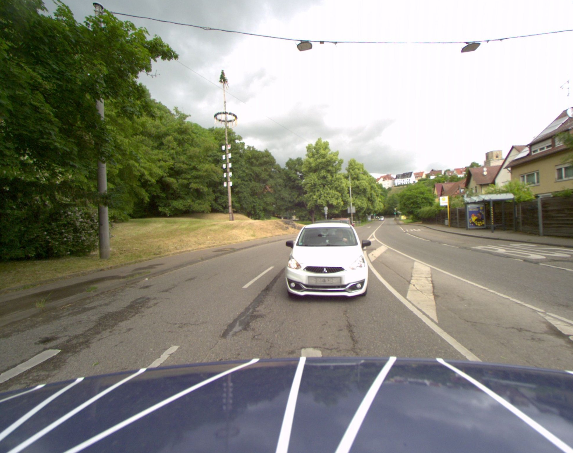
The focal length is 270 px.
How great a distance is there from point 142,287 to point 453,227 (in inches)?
1153

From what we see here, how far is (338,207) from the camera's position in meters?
43.4

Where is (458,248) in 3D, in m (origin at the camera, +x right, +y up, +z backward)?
(8.85, -1.12, -13.14)

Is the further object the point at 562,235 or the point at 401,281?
the point at 562,235

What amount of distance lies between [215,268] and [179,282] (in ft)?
6.82

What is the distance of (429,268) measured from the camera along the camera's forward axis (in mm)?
8285

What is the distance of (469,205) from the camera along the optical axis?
24730 mm

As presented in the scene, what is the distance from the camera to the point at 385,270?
8.40 m

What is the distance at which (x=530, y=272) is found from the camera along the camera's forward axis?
7.38m

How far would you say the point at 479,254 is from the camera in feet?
35.9

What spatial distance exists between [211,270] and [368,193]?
5547 centimetres

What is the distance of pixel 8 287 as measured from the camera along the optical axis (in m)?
7.44

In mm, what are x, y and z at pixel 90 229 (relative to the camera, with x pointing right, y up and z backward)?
(-8352, -136, -12034)

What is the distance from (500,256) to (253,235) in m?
17.4

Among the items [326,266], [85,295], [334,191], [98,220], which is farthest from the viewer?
[334,191]

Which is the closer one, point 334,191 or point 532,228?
point 532,228

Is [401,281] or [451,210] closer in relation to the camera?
[401,281]

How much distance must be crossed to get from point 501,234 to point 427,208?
25212 millimetres

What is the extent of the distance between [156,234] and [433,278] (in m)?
17.7

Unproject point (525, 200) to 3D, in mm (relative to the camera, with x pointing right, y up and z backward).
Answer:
(14611, 1583, -15305)

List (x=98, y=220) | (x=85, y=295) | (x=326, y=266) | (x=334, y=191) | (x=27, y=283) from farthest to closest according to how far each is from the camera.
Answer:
(x=334, y=191) → (x=98, y=220) → (x=27, y=283) → (x=85, y=295) → (x=326, y=266)

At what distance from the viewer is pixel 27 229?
8.77 m

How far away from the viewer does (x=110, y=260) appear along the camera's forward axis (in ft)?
36.0
